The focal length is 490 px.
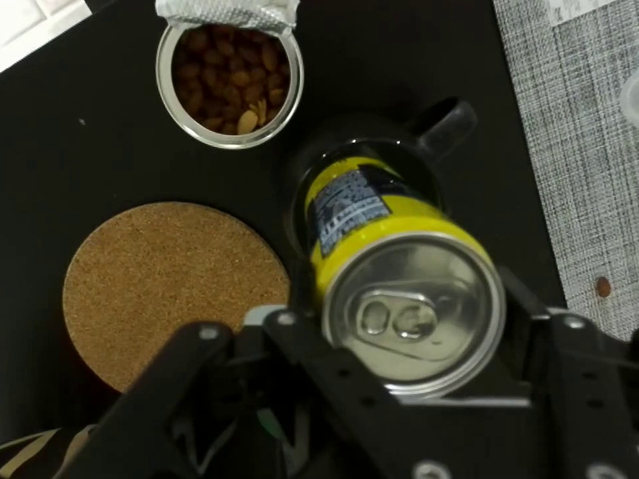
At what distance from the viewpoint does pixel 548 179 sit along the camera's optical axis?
38.4 cm

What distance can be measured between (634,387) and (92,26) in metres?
0.359

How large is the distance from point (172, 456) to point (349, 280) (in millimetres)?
75

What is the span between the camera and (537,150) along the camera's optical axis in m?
0.375

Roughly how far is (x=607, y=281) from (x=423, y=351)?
13.31 inches

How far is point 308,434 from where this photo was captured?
10.2 centimetres

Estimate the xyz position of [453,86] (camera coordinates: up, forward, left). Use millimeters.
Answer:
(111, 356, -97)

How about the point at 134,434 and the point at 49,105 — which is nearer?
the point at 134,434

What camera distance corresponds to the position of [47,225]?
0.369m

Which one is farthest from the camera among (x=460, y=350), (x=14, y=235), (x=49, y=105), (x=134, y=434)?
(x=14, y=235)

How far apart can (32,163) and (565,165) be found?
40.0 centimetres

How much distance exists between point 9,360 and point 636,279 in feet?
1.740

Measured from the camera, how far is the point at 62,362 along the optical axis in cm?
40.6

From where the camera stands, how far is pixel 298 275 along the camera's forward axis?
0.490 ft

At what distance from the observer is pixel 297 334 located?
0.378 feet

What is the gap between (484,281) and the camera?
0.144 m

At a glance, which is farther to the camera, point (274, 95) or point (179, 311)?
point (179, 311)

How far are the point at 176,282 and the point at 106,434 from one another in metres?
0.309

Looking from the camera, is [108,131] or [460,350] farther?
[108,131]

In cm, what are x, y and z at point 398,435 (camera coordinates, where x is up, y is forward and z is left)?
(-3.0, 7.6, -1.2)

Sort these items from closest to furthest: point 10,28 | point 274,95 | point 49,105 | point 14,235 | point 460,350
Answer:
1. point 460,350
2. point 274,95
3. point 49,105
4. point 14,235
5. point 10,28

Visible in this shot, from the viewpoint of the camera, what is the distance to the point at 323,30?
0.337 meters

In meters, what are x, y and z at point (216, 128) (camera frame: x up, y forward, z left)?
(0.071, 0.311, 0.066)
